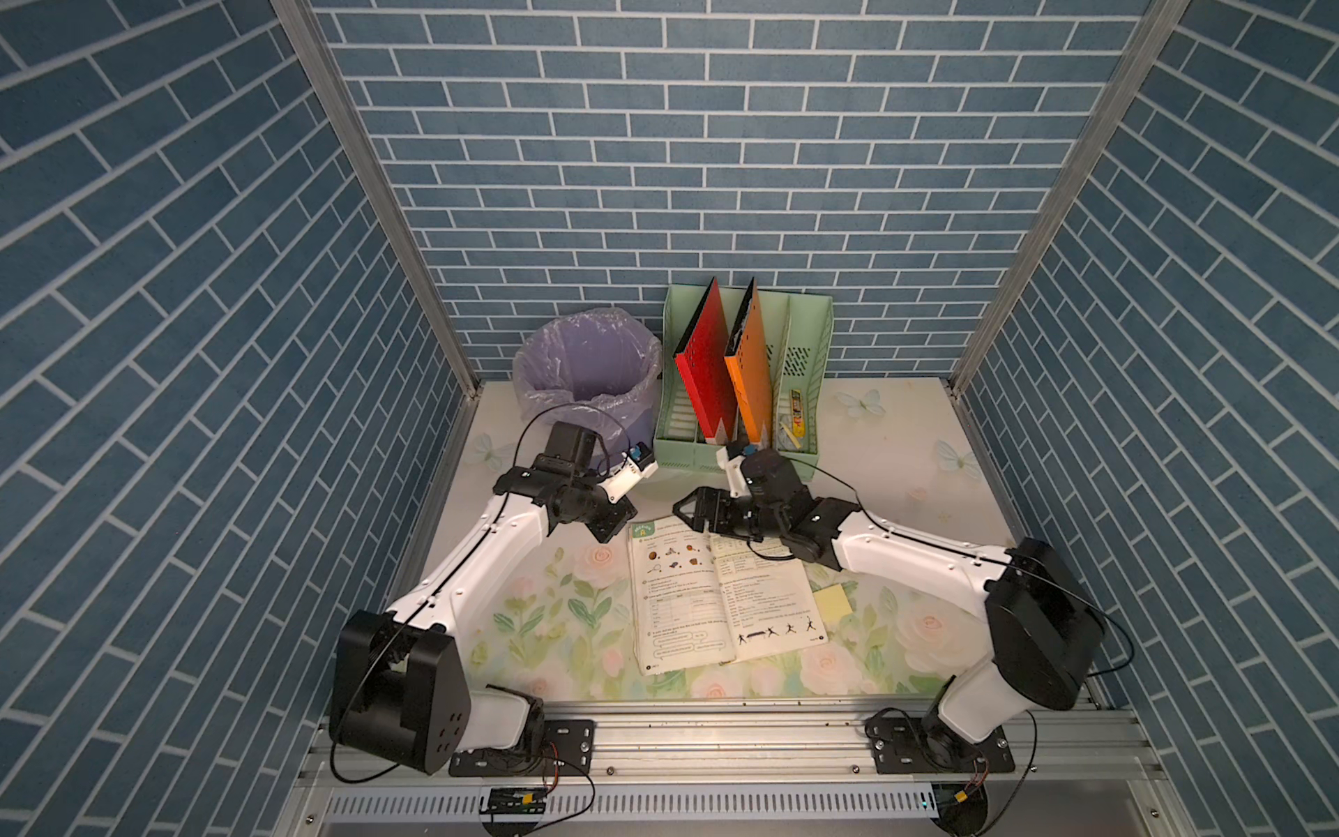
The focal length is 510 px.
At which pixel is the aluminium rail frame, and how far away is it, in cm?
(714, 767), 74.0 cm
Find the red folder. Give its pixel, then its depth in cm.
(705, 360), 87.3 cm
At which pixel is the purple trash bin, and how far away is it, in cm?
(599, 367), 101.3 cm
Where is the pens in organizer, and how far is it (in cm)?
(796, 397), 119.0 cm
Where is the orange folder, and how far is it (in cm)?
(747, 360), 89.0 cm
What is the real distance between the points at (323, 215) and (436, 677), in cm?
73.4
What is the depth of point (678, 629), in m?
0.85
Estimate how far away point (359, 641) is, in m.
0.41
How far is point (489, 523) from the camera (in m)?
0.54
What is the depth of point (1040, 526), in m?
0.99
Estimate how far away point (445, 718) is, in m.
0.43
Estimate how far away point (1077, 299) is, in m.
0.90
